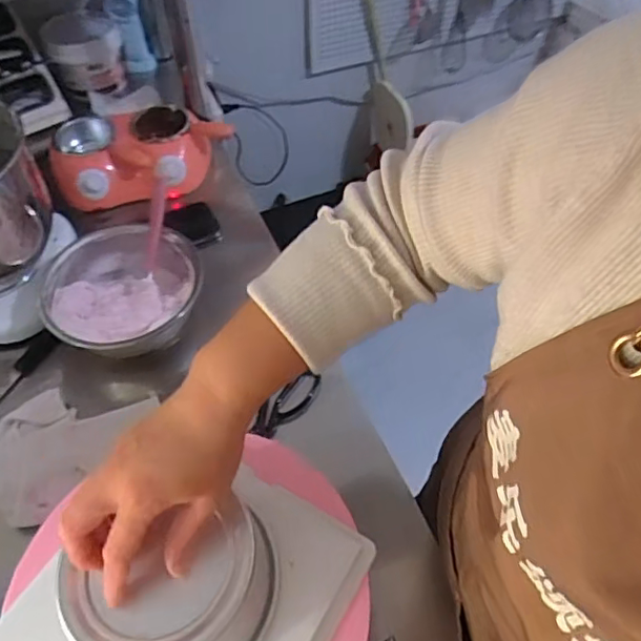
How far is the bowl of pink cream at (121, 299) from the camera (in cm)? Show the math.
Edge pixels: (41, 292), (200, 292)
True span ≈ 21.1 cm
Apparent span = 200 - 41 = 159 px
Focal length ≈ 600 px
Depth = focal length × true span / apparent span = 600 × 21.1 / 159 = 79.6 cm
